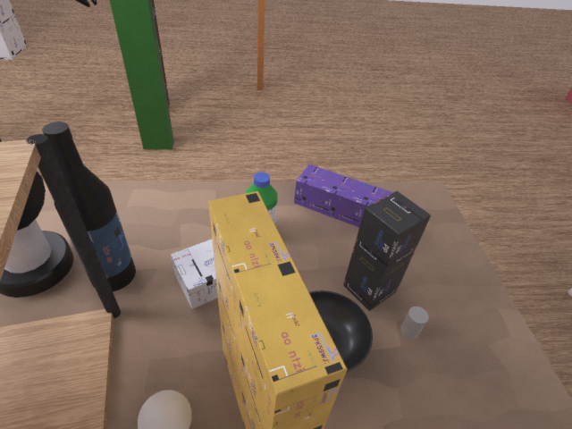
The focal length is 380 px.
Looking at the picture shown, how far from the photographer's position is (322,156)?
2093 millimetres

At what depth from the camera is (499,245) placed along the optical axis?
1687mm

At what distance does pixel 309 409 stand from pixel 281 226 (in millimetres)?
523

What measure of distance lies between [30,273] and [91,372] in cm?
21.7

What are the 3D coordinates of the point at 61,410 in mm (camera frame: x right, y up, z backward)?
(-298, -260, -505)

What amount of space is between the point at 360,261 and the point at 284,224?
0.740ft

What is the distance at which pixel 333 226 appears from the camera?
815mm

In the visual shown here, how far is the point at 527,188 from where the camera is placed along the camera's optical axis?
6.591 ft

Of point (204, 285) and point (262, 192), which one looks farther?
point (262, 192)

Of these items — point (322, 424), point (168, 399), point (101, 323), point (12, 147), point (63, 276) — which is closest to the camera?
point (322, 424)

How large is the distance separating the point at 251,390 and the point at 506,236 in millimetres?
1714

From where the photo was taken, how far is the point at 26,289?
62.8cm

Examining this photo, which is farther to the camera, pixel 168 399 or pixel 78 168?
pixel 78 168

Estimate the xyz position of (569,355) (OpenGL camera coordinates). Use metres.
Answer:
(0.983, -0.488, -1.320)

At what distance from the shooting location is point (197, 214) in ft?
2.667

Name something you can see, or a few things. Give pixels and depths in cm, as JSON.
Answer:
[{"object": "bottle", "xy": [93, 208], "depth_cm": 54.0}, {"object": "ball", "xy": [165, 411], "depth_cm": 46.7}, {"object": "box", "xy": [335, 194], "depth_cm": 79.0}]

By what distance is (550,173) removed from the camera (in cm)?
212.0

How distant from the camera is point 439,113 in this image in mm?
2548
